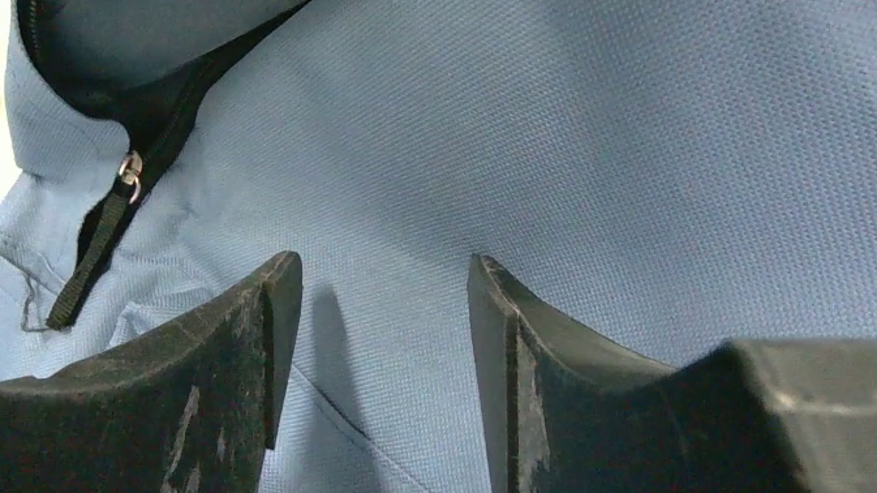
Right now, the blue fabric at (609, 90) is 7 cm from the gripper tips.
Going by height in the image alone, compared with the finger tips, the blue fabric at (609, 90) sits higher.
